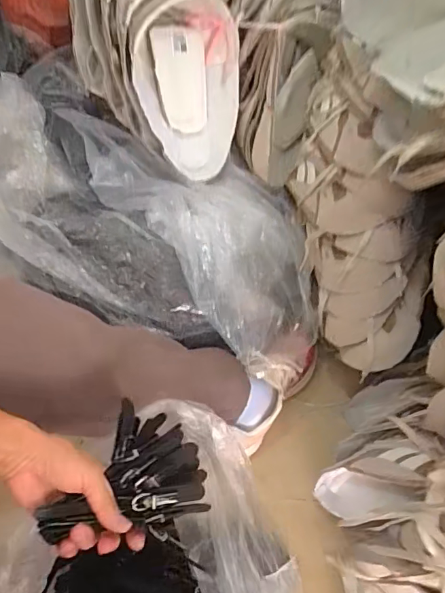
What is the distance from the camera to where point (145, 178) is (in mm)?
693

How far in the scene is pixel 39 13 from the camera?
2.970ft

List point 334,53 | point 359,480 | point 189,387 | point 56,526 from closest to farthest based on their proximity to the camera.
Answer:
point 56,526 < point 189,387 < point 359,480 < point 334,53

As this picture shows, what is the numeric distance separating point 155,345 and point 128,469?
0.188 metres

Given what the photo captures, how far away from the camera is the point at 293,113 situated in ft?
2.483

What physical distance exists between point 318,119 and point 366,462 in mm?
459

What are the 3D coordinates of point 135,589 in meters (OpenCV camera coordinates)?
(-0.113, 0.382, 0.541)

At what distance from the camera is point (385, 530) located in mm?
604

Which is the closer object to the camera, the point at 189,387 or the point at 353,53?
the point at 189,387

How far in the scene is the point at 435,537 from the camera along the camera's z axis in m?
0.417

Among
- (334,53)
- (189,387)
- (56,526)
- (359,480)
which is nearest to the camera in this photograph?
(56,526)

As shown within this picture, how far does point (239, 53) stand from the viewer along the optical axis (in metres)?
0.761

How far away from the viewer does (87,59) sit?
72.8 centimetres

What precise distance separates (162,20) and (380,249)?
41.5 cm

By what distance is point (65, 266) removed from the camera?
0.627m

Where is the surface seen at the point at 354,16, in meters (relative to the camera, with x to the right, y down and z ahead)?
(0.149, -0.321, 0.660)

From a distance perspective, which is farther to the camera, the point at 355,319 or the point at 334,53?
the point at 334,53

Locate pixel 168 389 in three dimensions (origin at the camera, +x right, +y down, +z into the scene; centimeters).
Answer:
(-6.5, 11.2, 52.2)

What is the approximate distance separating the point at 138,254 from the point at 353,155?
0.295 meters

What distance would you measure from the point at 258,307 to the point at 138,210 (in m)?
0.210

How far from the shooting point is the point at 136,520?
0.374 metres

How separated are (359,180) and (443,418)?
28.9 cm

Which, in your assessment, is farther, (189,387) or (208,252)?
(208,252)
